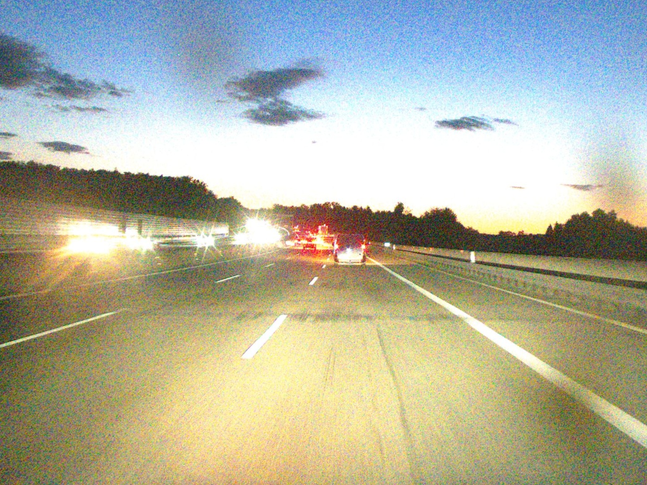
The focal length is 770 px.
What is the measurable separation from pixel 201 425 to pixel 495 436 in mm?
2470

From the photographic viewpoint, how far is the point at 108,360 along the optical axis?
32.9ft

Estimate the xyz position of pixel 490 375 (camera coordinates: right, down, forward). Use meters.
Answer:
(2.01, 1.54, 9.15)

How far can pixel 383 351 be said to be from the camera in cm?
1113

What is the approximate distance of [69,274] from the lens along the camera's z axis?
2726 cm

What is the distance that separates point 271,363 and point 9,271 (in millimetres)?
15205

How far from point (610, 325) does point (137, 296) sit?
40.6 feet

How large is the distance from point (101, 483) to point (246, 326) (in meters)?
9.07

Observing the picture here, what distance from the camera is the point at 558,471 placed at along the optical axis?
17.2 feet

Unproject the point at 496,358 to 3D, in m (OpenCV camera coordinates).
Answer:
(2.40, 1.53, 10.50)

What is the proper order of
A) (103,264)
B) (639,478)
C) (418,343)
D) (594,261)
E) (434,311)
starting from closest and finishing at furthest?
(639,478) → (418,343) → (434,311) → (594,261) → (103,264)

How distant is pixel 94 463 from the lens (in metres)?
5.43

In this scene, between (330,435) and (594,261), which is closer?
(330,435)

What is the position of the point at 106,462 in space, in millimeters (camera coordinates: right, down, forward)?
(-1499, 1457, 5418)

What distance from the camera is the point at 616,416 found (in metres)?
6.94

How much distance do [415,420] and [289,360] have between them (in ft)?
12.2

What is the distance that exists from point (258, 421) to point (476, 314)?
36.9ft

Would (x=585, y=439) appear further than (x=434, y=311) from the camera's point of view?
No

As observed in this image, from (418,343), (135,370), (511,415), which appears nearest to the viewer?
(511,415)

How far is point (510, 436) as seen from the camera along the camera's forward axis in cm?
614

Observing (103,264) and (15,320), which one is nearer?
(15,320)

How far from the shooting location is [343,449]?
19.3 ft

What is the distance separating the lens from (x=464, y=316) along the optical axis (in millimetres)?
16435
